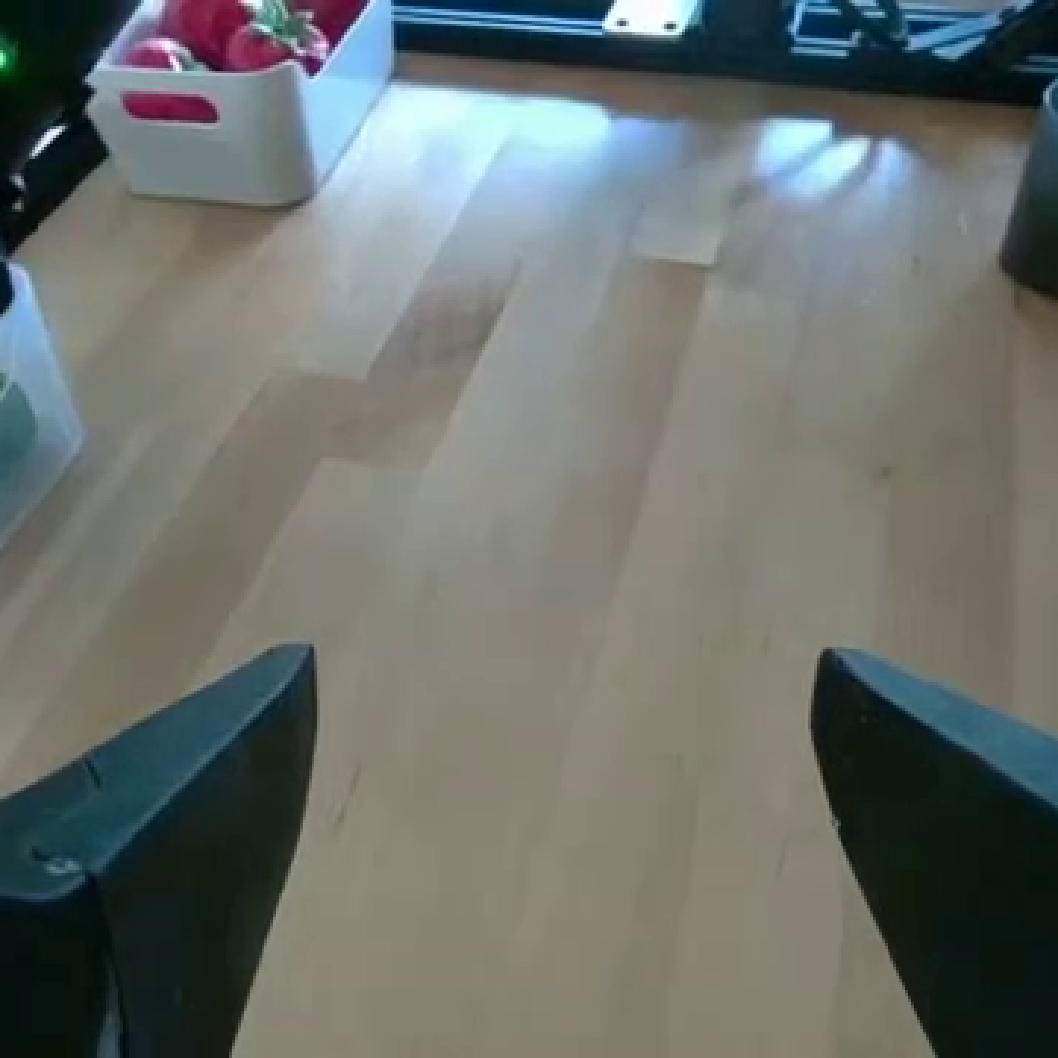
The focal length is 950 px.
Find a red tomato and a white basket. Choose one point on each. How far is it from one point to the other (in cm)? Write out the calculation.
Red tomato: pixel (157, 54), depth ≈ 53.1 cm
White basket: pixel (257, 160), depth ≈ 52.8 cm
Gap across the image ≈ 8.4 cm
Depth gap = 53.1 − 52.8 = 0.3 cm
Total distance = √(gap across the image² + depth gap²) = √(8.4² + 0.3²) = 8.4 cm
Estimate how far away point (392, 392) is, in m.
0.452
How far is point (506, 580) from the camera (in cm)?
38.0
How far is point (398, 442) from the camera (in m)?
0.431
